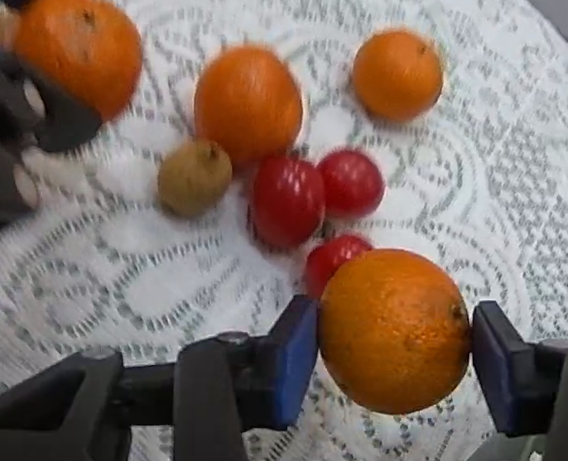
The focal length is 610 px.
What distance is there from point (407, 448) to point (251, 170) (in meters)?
0.13

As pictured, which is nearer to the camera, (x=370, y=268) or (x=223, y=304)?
(x=370, y=268)

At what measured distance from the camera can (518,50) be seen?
1.335 ft

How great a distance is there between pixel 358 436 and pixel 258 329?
0.175 ft

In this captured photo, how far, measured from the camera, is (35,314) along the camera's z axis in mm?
191

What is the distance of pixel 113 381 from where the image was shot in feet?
0.30

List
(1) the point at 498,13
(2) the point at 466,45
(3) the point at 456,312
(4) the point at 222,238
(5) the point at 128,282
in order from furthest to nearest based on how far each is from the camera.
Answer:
1. (1) the point at 498,13
2. (2) the point at 466,45
3. (4) the point at 222,238
4. (5) the point at 128,282
5. (3) the point at 456,312

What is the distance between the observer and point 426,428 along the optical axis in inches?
9.10

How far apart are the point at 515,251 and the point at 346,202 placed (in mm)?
112

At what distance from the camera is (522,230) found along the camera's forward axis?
31.3 centimetres

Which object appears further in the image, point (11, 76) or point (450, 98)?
point (450, 98)

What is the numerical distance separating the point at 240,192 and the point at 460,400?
12.3 centimetres

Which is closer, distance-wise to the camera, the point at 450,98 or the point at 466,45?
the point at 450,98

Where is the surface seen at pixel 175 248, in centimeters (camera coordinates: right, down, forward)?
(-4.0, 0.7, 22.5)

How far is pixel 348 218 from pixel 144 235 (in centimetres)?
8.3

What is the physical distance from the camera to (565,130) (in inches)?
15.06

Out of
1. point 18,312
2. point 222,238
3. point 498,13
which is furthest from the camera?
point 498,13

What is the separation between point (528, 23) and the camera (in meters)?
0.44

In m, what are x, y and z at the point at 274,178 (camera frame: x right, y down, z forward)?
(-0.004, -0.019, 0.229)

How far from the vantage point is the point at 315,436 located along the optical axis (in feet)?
0.70

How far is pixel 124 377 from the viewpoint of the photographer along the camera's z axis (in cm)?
9.8

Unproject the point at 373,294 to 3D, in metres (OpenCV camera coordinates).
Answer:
(0.021, 0.015, 0.144)

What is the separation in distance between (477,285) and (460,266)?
0.01m
